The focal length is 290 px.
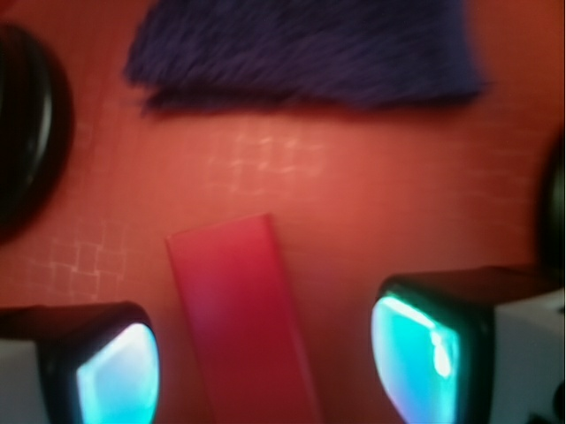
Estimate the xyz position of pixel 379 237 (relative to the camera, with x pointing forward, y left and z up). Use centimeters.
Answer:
(9.4, -3.6, -0.7)

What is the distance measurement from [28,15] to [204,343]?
141 mm

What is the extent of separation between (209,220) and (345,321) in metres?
0.055

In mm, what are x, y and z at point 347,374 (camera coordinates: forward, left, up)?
(92, -25, -51)

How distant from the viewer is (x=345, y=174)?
0.312ft

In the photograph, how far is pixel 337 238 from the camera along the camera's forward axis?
0.094 m

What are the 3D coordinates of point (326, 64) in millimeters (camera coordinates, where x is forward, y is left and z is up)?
(81, -16, 43)

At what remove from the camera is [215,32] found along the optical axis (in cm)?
7.9

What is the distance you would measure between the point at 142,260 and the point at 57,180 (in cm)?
4.0

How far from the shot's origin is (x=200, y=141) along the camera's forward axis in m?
0.096

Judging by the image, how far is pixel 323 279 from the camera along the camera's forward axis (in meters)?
0.094

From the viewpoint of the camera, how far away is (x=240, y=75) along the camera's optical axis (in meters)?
0.081

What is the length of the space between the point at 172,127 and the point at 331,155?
0.175 ft

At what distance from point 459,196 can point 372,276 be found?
39mm

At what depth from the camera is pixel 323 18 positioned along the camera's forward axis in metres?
0.079

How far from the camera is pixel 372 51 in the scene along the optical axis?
0.265ft

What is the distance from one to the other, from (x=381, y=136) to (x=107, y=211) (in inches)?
3.72

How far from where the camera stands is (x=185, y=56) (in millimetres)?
79
